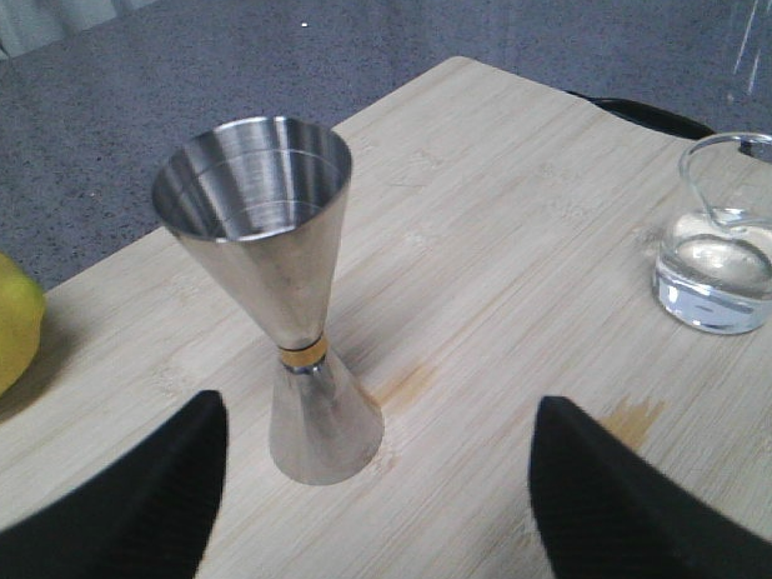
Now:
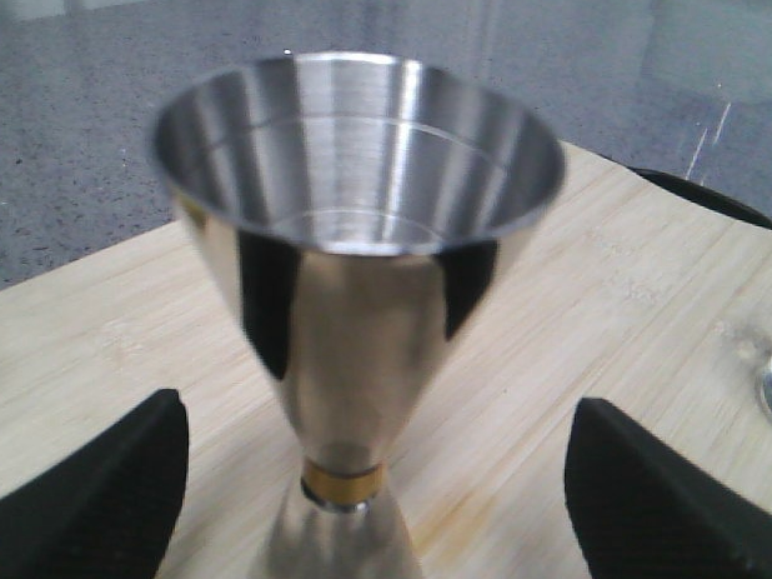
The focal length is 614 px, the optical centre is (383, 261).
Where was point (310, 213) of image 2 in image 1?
[244, 209]
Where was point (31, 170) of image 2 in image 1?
[109, 165]
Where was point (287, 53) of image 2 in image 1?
[304, 25]
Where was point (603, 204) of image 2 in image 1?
[560, 137]
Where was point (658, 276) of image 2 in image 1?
[594, 196]
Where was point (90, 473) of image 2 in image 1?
on the gripper
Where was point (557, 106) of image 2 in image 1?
[545, 42]
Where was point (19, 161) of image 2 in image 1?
[99, 159]
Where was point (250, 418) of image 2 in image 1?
hidden
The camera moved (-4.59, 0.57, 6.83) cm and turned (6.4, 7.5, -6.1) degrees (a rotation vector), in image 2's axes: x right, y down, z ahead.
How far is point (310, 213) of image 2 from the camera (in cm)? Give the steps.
Same point in image 1: (244, 209)
Lens distortion: small
Corrected for the turn = (244, 209) rotated by (-6.4, -7.5, 6.1) degrees = (160, 258)
Parallax in x = 160 − 310 = -150 px
Pixels from centre = 160 − 383 = -223 px
Depth = (focal length × move right − pixels from centre × move ahead) / parallax = (614 × (-4.59) − (-223) × 6.83) / (-150) = (-2818.26 − (-1523.09)) / (-150) = -1295.17 / (-150) = 8.6 cm
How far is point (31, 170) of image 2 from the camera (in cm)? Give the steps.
Same point in image 1: (109, 165)
Lens distortion: small
Corrected for the turn = (109, 165) rotated by (-6.4, -7.5, 6.1) degrees = (20, 196)
Parallax in y = 196 − 170 = 26 px
Pixels from centre = 196 − 261 = -65 px
Depth = (focal length × move down − pixels from centre × move ahead) / parallax = (614 × 0.57 − (-65) × 6.83) / 26 = (349.98 − (-443.95)) / 26 = 793.93 / 26 = 30.5 cm
